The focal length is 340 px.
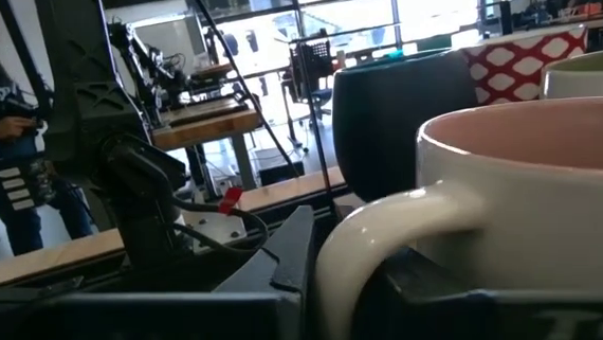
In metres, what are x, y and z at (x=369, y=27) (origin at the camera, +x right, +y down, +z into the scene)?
(0.706, -1.476, 3.518)

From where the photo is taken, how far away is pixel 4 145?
1.431 metres

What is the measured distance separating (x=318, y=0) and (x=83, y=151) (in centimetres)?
363.0

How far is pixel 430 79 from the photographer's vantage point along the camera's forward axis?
206 millimetres

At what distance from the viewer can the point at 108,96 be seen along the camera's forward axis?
0.274m

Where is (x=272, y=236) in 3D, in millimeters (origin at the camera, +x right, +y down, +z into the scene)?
(-7, 16, 82)

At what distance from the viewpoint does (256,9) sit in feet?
11.077

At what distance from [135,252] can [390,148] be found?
22.9 centimetres

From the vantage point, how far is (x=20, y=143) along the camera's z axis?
4.755 feet

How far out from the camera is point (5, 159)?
140.5 centimetres

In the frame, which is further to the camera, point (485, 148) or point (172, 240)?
point (172, 240)

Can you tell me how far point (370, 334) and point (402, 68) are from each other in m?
0.168

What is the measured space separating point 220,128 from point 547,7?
3491 mm

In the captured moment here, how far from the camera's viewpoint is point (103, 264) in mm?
326

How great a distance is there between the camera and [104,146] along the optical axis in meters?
0.261

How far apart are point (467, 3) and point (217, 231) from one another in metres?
4.091

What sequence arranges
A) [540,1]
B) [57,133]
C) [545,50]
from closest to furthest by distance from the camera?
[545,50], [57,133], [540,1]

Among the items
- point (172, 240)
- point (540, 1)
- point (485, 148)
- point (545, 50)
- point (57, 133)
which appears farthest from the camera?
point (540, 1)

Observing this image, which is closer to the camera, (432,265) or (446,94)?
(432,265)

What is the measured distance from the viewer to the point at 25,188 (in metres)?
1.430

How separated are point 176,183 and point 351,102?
0.559 ft

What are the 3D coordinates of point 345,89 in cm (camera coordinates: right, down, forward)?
(2.8, -5.2, 22.0)

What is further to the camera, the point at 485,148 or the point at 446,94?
the point at 446,94
